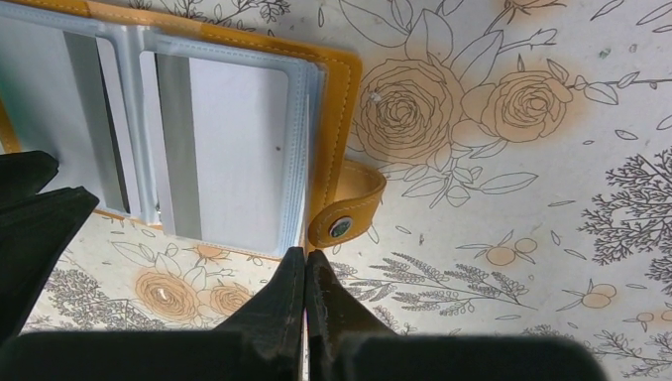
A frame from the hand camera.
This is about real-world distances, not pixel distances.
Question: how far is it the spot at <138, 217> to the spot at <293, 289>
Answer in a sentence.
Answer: A straight line from the spot at <138, 217> to the spot at <293, 289> would be 12.9 centimeters long.

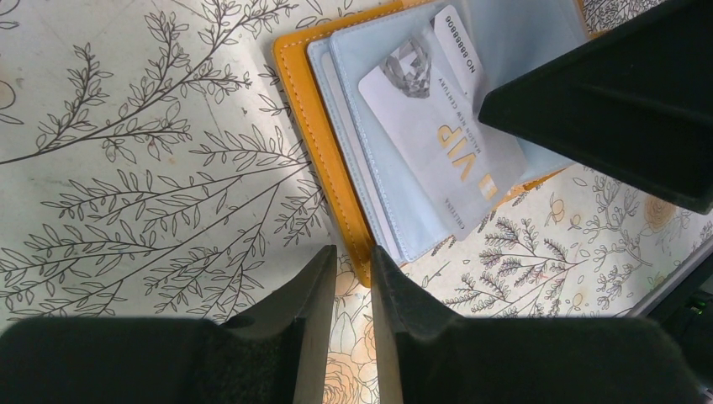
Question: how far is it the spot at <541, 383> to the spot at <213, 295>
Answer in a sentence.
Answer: A straight line from the spot at <541, 383> to the spot at <213, 295> would be 12.7 centimeters long.

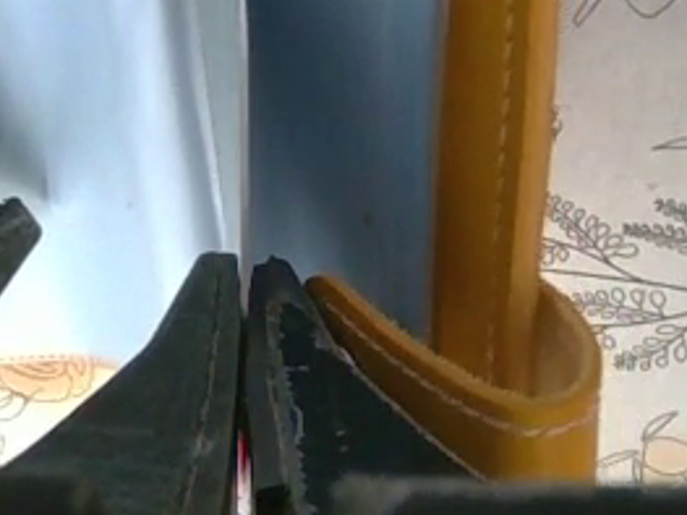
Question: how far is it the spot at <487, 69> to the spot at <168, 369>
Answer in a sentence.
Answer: A straight line from the spot at <487, 69> to the spot at <168, 369> would be 4.2 centimeters long.

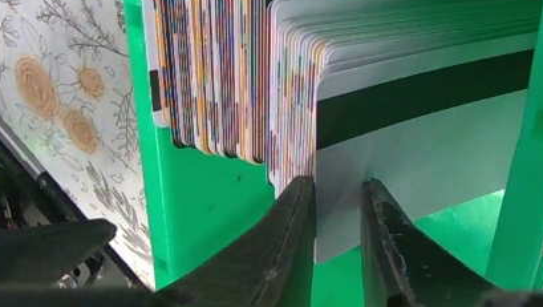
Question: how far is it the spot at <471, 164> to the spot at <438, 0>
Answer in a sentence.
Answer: A straight line from the spot at <471, 164> to the spot at <438, 0> would be 4.5 centimeters long.

